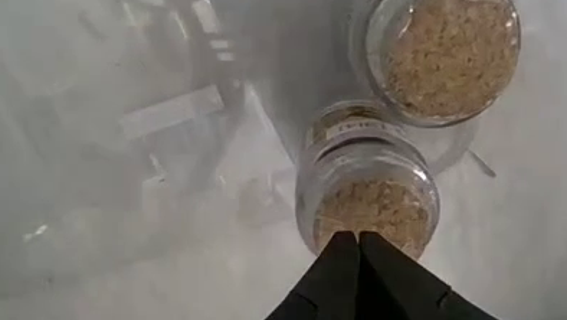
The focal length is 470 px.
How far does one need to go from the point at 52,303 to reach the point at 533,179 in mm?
209

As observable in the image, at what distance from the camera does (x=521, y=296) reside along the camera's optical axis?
19.6cm

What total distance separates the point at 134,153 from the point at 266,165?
0.051m

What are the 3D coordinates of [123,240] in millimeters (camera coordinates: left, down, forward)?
(66, 33, 197)

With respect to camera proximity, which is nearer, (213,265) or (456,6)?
(456,6)

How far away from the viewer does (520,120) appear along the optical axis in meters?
0.170

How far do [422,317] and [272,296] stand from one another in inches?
5.68

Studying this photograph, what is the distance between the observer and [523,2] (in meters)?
0.156

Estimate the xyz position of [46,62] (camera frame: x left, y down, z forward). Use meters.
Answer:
(0.084, -0.035, 0.174)

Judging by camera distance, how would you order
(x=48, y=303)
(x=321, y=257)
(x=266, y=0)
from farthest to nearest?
(x=48, y=303) → (x=266, y=0) → (x=321, y=257)

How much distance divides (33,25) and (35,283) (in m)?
0.108

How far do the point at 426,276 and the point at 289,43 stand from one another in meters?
0.108

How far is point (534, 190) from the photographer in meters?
0.179

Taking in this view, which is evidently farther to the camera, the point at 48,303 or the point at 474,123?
the point at 48,303

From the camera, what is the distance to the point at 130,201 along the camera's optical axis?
19.0 cm

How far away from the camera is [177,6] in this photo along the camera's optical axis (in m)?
0.164

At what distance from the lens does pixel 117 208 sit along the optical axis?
0.192m

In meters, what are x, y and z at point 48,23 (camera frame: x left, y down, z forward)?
(0.081, -0.047, 0.169)

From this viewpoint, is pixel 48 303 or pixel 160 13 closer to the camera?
pixel 160 13

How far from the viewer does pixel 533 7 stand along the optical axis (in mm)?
156

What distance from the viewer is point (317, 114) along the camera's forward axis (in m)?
0.170

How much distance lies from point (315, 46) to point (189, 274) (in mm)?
108

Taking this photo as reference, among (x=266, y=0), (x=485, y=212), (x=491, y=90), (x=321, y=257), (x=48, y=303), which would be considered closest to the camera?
(x=321, y=257)
